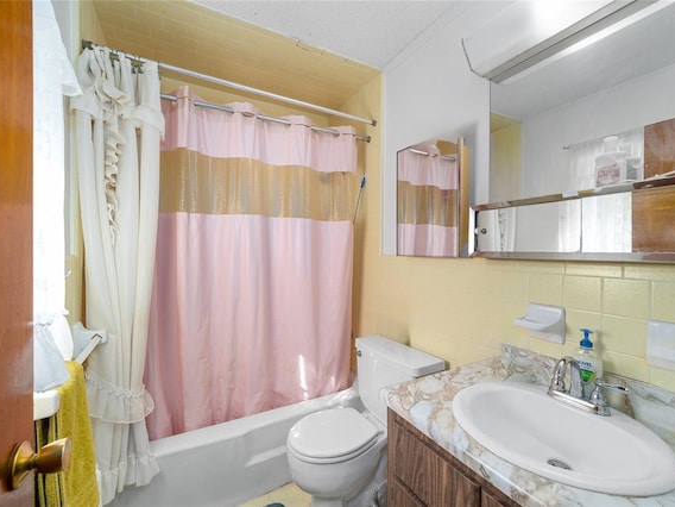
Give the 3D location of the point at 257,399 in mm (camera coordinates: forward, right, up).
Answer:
(1760, -439, -804)

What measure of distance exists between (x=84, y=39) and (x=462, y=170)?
160 cm

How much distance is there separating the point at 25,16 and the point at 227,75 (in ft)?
5.30

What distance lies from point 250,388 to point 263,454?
322 millimetres

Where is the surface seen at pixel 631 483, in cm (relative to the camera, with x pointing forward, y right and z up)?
(55, 53, -42)

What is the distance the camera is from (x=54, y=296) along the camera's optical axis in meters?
0.75

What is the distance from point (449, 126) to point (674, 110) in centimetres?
78

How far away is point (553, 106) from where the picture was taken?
1.01 m

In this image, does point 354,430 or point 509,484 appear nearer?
point 509,484

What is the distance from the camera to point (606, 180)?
86cm

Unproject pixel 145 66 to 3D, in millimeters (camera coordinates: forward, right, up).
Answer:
(1350, -799, 783)

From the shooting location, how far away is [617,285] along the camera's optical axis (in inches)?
33.9

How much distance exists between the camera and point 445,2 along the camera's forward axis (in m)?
1.33

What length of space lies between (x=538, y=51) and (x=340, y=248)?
1303 mm

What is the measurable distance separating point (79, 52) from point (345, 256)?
148cm

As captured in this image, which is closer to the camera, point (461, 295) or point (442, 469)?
point (442, 469)

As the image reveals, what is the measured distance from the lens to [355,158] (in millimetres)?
1978

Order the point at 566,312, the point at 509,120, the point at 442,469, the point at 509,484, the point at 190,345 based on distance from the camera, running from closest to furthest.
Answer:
1. the point at 509,484
2. the point at 442,469
3. the point at 566,312
4. the point at 509,120
5. the point at 190,345

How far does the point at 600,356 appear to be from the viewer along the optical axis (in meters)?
0.90

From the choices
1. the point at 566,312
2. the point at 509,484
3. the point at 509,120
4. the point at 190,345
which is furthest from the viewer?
the point at 190,345

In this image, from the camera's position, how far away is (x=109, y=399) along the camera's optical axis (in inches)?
49.1

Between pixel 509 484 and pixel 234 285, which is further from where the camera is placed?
pixel 234 285

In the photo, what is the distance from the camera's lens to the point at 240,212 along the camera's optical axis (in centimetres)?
172
